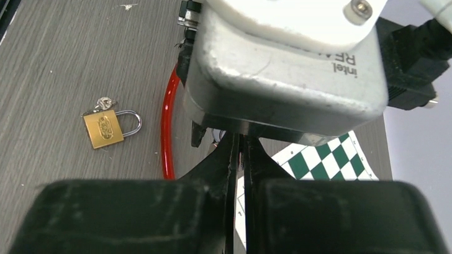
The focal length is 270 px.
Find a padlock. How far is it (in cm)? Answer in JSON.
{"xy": [101, 122], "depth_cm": 28.6}
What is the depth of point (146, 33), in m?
0.36
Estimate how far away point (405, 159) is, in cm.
61.1
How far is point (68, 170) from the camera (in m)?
0.27
